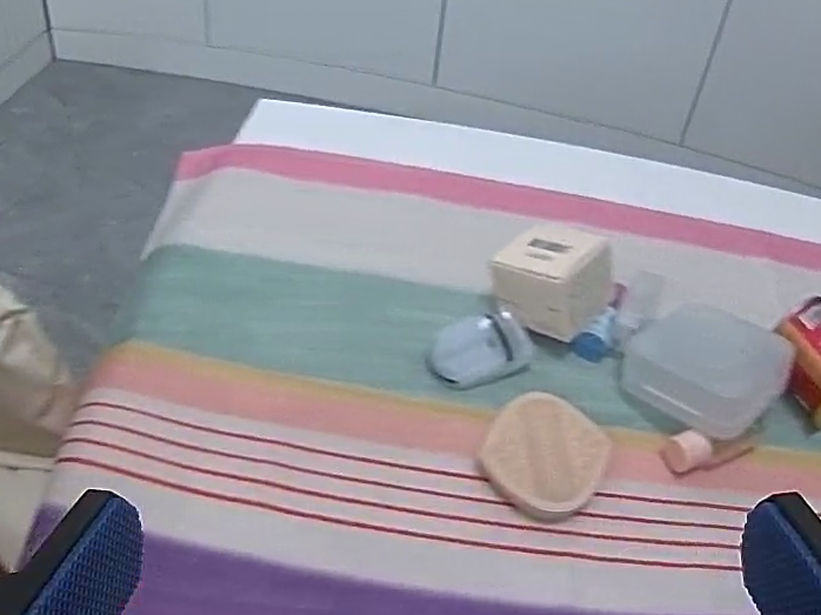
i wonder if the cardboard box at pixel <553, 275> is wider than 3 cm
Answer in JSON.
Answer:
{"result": true}
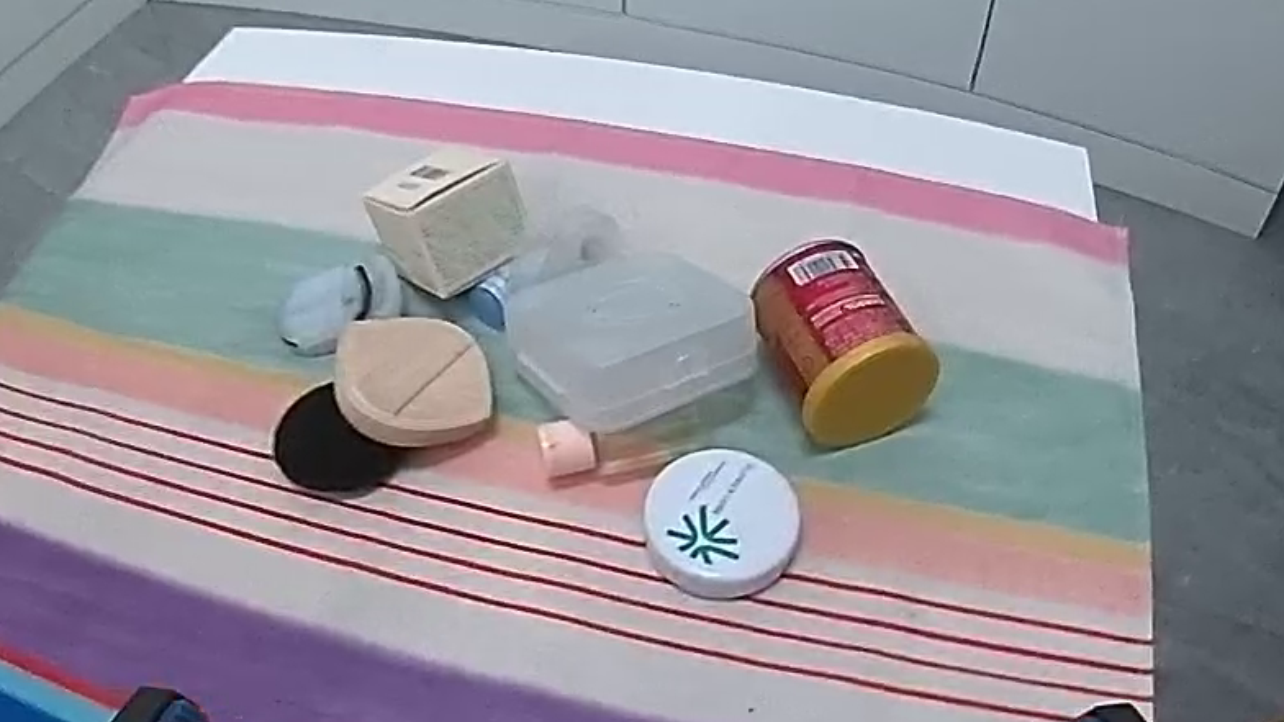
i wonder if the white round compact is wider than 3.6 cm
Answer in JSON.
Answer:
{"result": true}
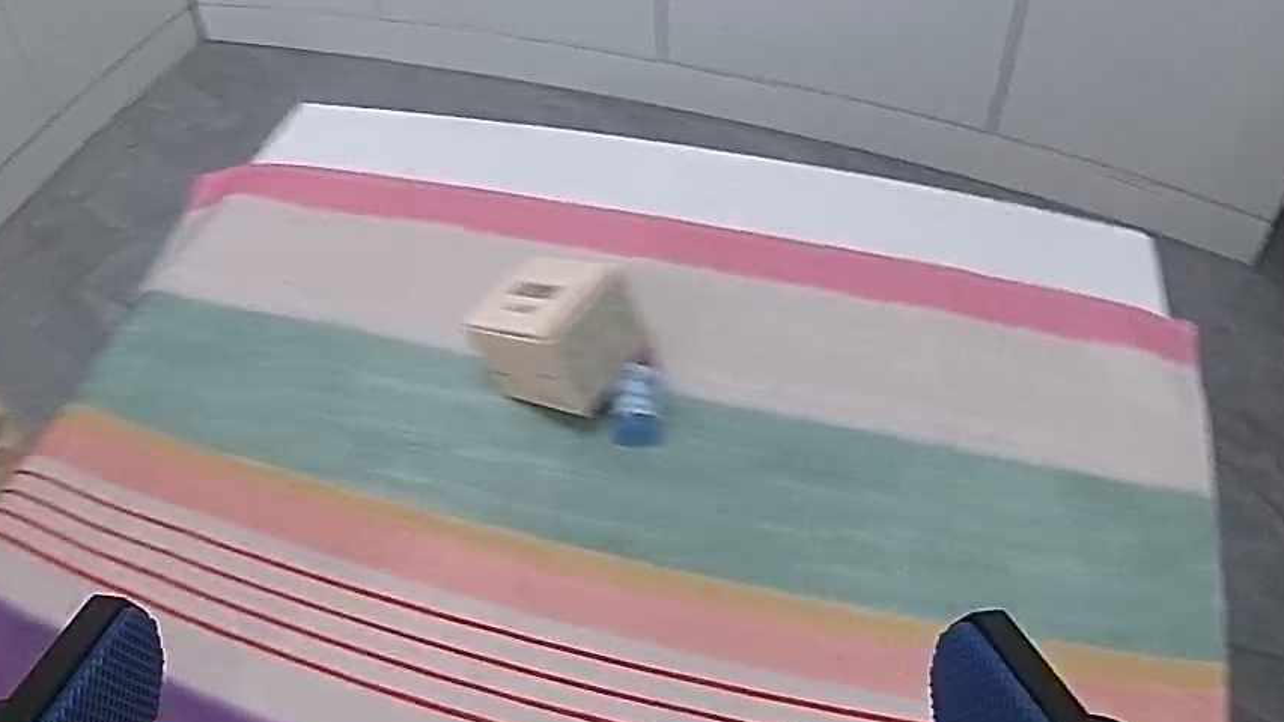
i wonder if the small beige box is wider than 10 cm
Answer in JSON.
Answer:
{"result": false}
